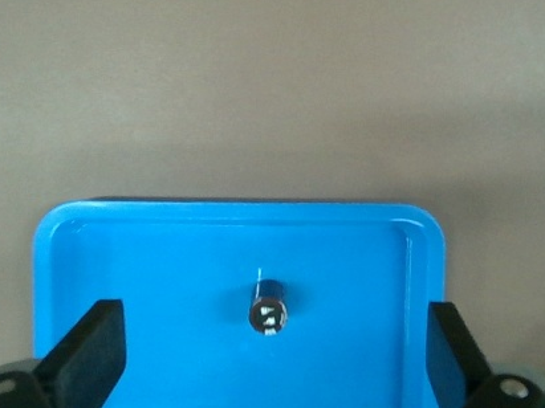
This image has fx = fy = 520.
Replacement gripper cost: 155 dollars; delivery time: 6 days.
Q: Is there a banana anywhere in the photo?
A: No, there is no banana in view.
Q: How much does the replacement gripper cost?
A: The replacement gripper costs 155 dollars.
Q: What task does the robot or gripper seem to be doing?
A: Reaching for a small item
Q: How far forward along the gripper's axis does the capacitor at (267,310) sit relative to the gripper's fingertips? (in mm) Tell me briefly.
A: 227 millimeters or so.
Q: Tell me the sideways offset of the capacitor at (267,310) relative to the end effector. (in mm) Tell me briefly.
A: 22 millimeters to the left, roughly.
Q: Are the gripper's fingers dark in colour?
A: Yes, they are black.
